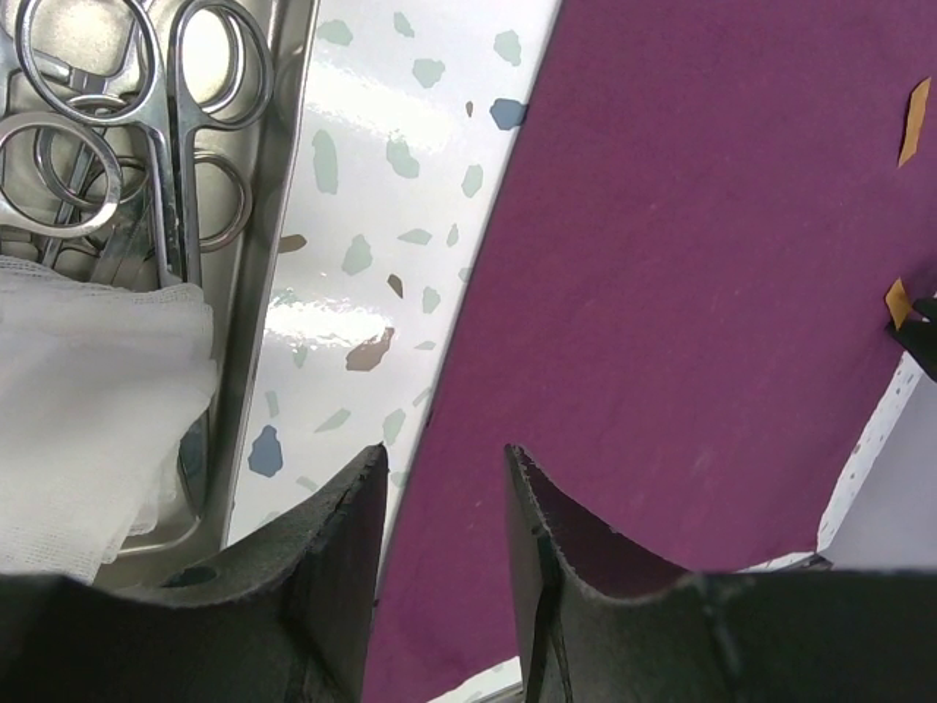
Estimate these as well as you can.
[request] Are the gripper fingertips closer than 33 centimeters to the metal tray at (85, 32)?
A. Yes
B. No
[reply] A.
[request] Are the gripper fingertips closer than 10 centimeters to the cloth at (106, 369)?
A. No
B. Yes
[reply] B.
